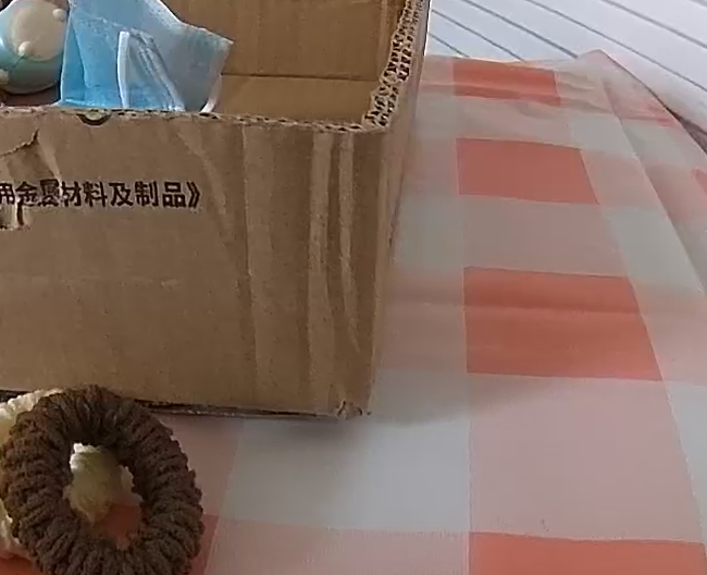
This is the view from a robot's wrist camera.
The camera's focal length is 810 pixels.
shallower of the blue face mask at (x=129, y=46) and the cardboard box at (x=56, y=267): The cardboard box
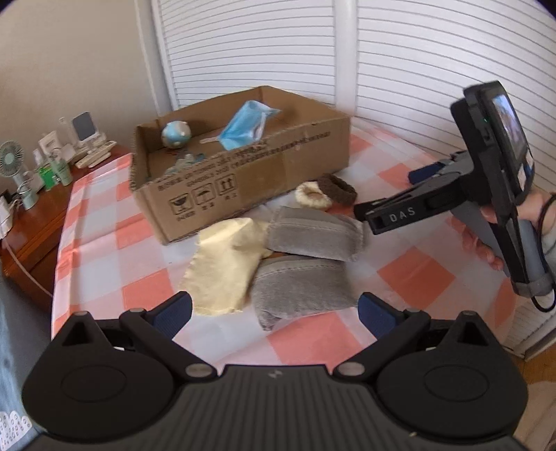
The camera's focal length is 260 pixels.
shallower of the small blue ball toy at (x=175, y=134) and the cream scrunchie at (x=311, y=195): The cream scrunchie
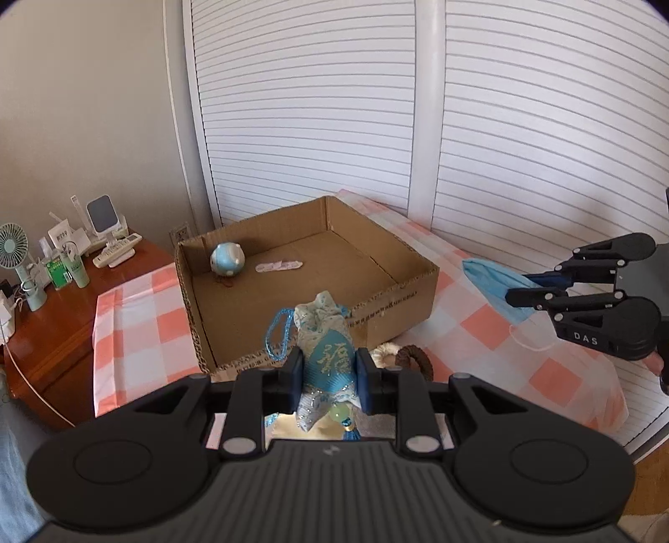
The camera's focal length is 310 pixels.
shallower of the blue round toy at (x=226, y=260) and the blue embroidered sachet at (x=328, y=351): The blue embroidered sachet
